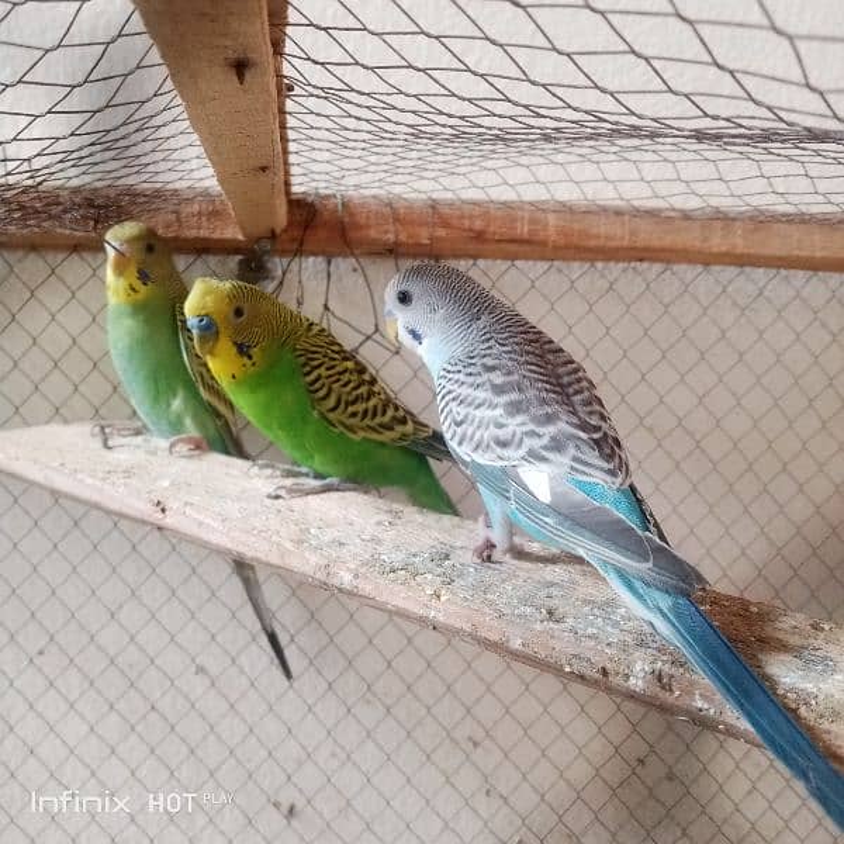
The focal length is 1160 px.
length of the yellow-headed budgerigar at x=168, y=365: 17 centimetres.
